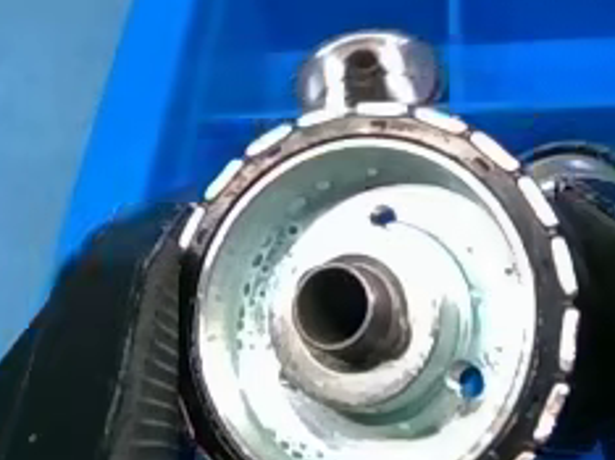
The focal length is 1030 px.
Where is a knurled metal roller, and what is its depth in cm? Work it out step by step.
Position in the image: (374, 324)
Endpoints: (184, 330), (578, 324)
Apparent size = √((578 - 184)² + (330 - 324)²) = 394 px
Actual size ≈ 3.2 cm
Depth = focal length · actual size / apparent size = 1030 · 3.2 / 394 = 8.4 cm
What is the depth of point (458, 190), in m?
0.090
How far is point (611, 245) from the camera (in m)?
0.084
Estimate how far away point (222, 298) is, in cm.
8.9
